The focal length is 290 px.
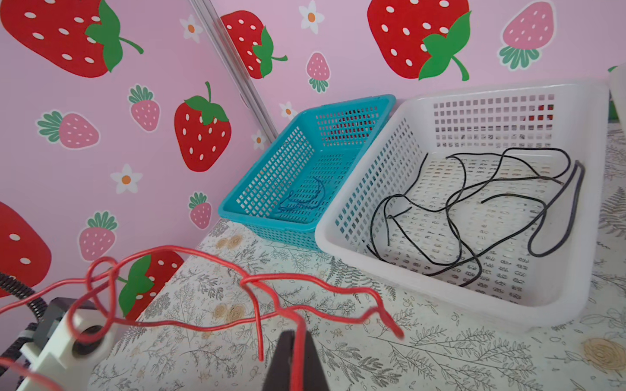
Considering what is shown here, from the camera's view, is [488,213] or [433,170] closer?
[488,213]

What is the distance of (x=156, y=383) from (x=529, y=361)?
0.51 meters

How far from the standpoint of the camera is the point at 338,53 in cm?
65.0

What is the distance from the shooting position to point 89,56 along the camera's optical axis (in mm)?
550

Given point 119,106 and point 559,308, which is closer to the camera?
point 559,308

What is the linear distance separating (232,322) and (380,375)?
0.829 ft

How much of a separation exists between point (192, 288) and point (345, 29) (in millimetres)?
600

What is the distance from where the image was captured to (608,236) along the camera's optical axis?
0.35 meters

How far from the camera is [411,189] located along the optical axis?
1.713ft

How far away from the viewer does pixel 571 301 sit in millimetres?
231

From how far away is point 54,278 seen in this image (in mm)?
536

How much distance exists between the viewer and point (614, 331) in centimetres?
29.5

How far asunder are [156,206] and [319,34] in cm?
53.3

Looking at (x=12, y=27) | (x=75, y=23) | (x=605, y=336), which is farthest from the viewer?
(x=75, y=23)

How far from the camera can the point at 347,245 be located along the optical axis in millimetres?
418

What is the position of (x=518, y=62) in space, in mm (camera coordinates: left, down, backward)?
(-343, -210, -500)

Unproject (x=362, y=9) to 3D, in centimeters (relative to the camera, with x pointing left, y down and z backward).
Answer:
(-9.6, -34.3, -56.4)

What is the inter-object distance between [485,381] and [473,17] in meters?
0.50

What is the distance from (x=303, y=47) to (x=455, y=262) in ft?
1.79

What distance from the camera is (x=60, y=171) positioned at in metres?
0.53

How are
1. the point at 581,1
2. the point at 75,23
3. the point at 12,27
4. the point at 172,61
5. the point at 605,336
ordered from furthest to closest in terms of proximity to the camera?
the point at 172,61 > the point at 75,23 > the point at 12,27 > the point at 581,1 > the point at 605,336

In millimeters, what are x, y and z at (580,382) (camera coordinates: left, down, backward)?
(-237, 155, -280)

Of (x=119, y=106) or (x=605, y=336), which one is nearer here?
(x=605, y=336)
